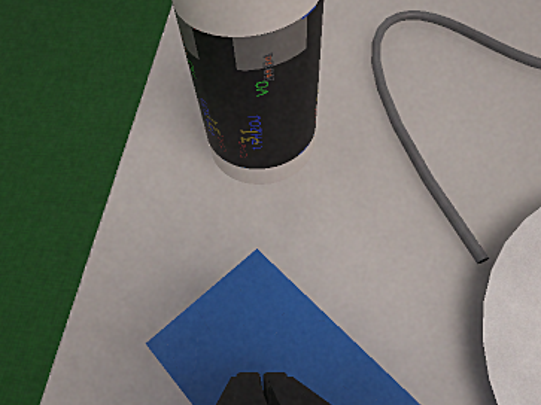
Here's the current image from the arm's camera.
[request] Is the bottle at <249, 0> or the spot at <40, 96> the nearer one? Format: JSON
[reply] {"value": "bottle at <249, 0>"}
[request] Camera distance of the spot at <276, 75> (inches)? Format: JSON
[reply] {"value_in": 7.5}
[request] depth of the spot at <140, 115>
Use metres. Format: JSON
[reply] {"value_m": 0.290}
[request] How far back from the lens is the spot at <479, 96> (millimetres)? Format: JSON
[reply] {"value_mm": 283}
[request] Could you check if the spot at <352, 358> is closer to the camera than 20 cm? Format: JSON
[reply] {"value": true}
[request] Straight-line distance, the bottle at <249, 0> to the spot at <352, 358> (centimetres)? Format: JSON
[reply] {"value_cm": 12.5}
